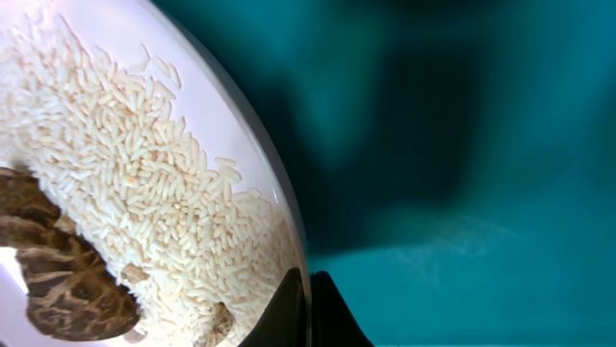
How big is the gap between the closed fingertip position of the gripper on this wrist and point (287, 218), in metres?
0.023

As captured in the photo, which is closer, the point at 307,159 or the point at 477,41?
the point at 477,41

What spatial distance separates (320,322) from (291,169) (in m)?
0.047

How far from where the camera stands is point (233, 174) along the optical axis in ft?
0.286

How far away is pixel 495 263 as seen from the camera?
0.092 metres

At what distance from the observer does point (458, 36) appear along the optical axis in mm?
72

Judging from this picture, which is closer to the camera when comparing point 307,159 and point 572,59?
point 572,59

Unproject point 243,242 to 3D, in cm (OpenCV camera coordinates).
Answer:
(-1.9, 2.0, 9.2)

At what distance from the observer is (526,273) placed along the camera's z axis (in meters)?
0.090

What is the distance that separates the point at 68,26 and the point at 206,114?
4.0cm

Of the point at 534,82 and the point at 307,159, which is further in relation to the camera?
the point at 307,159

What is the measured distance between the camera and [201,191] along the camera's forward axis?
0.291 feet

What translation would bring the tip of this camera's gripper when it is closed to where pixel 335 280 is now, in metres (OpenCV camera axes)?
(0.010, 0.003, 0.014)

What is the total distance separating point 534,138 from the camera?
0.250ft

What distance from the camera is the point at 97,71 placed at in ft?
0.267

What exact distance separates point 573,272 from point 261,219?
0.089 m

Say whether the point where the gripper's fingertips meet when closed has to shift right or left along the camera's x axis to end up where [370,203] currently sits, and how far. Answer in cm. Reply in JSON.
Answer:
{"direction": "right", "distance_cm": 1.9}

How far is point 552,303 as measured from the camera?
0.301 feet

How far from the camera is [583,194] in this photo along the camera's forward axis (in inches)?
3.07

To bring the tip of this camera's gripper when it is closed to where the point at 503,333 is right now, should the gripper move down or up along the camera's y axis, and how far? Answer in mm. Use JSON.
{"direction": "down", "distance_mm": 18}

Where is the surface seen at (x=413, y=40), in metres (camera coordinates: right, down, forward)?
(0.025, -0.032, 0.075)

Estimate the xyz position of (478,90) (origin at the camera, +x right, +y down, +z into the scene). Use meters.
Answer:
(0.041, -0.021, 0.075)

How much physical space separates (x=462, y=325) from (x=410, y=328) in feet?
0.056

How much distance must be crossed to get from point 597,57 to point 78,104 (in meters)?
0.127
